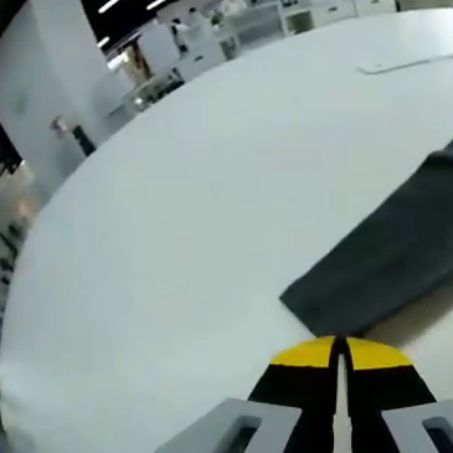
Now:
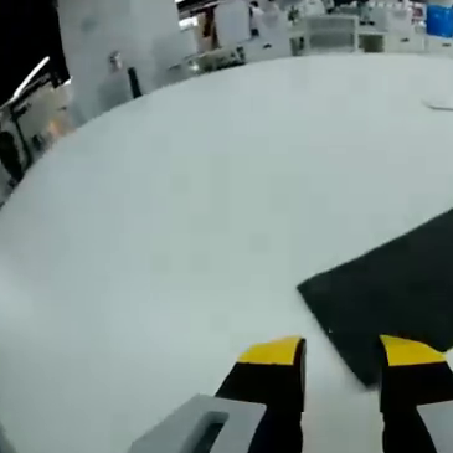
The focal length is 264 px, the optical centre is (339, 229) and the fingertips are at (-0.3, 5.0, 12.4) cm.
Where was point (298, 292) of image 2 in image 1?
[281, 302]
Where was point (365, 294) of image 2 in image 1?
[345, 286]
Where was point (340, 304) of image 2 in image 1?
[323, 302]
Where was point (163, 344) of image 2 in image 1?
[181, 386]
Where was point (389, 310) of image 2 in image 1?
[372, 293]
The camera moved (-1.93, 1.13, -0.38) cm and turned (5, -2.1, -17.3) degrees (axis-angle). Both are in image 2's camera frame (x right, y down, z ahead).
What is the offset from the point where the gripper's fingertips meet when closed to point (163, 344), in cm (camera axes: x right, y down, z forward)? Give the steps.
Match in image 1: (181, 386)
Lens distortion: too large to triangulate
Estimated depth ≈ 15.2 cm
Right of the camera ≈ -13.3 cm
Down from the camera ≈ 8.7 cm
Offset = (right, down, depth) − fingertips = (-13.3, 8.7, 15.2) − (-0.3, 5.0, 12.4) = (-13.0, 3.7, 2.8) cm
Between the fingers? no
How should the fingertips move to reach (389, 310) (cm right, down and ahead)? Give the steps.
Match in image 1: (372, 293)
Lens distortion: small
With the camera's turn undone = (372, 293) rotated by (-5, 2.1, 17.3) degrees = (358, 327)
Disparity in x = 358 − 389 = -31 px
Pixels from centre = 358 − 339 = 19 px
Depth = (focal length × move right − pixels from centre × move ahead) / disparity = (264 × (-1.93) − 19 × (-0.38)) / (-31) = (-509.52 − (-7.22)) / (-31) = -502.3 / (-31) = 16.2 cm
Right of the camera ≈ 3.2 cm
Down from the camera ≈ 5.3 cm
Offset = (right, down, depth) − fingertips = (3.2, 5.3, 16.2) − (-0.3, 5.0, 12.4) = (3.5, 0.3, 3.8) cm
Between the fingers? no
